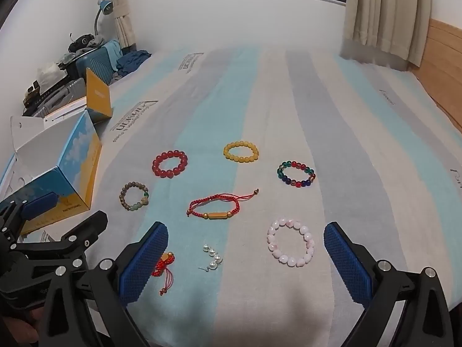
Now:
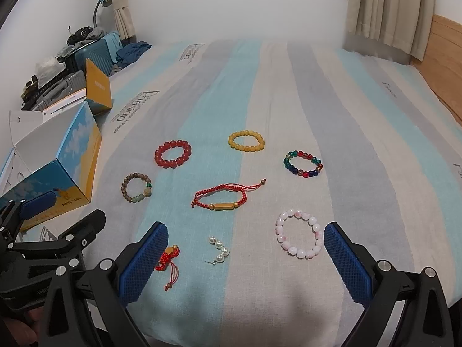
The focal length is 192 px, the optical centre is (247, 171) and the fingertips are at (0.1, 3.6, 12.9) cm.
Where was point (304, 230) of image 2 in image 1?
[296, 239]
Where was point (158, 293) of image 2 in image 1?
[154, 296]
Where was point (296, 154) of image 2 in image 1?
[289, 164]
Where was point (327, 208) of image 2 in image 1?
[319, 216]
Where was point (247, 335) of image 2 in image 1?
[240, 339]
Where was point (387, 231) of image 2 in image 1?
[381, 237]
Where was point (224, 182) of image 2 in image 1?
[218, 192]
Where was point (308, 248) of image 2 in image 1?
[299, 257]
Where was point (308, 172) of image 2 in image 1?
[301, 182]
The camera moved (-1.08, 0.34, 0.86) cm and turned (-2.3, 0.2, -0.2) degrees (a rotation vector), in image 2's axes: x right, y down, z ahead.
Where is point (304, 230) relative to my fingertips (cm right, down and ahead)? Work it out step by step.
In image 1: (296, 239)
Lens distortion: small
With the camera's turn undone = (296, 239) rotated by (2.3, -0.2, 0.2) degrees = (294, 231)
Disparity in x = 294 − 304 = -10 px
Pixels from centre = 294 − 247 = 47 px
Depth = (focal length × move right − pixels from centre × move ahead) ÷ disparity = (192 × (-1.08) − 47 × 0.86) ÷ (-10) = (-207.36 − 40.42) ÷ (-10) = -247.78 ÷ (-10) = 24.8 cm
Right of the camera ≈ 7.8 cm
Down from the camera ≈ 8.1 cm
From the fingertips = (right, down, depth) − fingertips = (7.8, 8.1, 24.8) − (0.1, 3.6, 12.9) = (7.7, 4.5, 11.9) cm
Is that point where the fingertips would close? no
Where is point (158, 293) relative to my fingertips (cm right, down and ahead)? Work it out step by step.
In image 1: (154, 296)
Lens distortion: too large to triangulate
Depth by eye ≈ 19.0 cm
Right of the camera ≈ -11.5 cm
Down from the camera ≈ 15.6 cm
From the fingertips = (right, down, depth) − fingertips = (-11.5, 15.6, 19.0) − (0.1, 3.6, 12.9) = (-11.6, 12.0, 6.1) cm
Is that point where the fingertips would close? no
